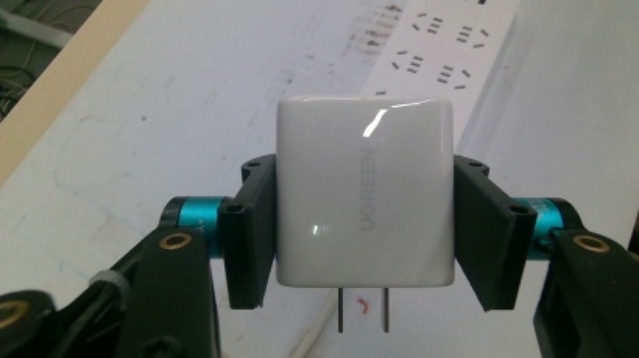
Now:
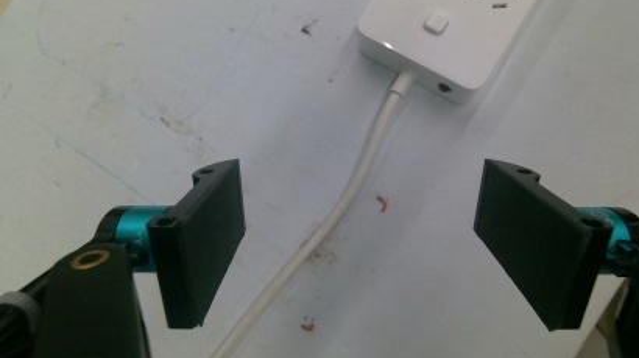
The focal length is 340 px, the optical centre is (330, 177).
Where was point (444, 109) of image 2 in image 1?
hidden
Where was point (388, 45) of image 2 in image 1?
hidden
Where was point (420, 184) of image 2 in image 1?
hidden
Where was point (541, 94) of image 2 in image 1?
hidden
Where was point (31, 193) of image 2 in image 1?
hidden
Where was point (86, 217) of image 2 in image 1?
hidden
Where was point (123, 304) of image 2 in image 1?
on the gripper
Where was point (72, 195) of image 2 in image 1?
hidden
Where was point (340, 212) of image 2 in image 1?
[326, 316]
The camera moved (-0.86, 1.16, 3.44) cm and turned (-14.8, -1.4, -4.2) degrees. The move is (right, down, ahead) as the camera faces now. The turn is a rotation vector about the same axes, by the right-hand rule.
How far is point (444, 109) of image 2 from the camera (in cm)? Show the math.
Match in image 1: hidden, so can't triangulate
Depth by eye ≈ 22.6 cm
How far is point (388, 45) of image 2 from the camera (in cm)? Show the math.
Match in image 1: hidden, so can't triangulate
Depth by eye ≈ 20.5 cm
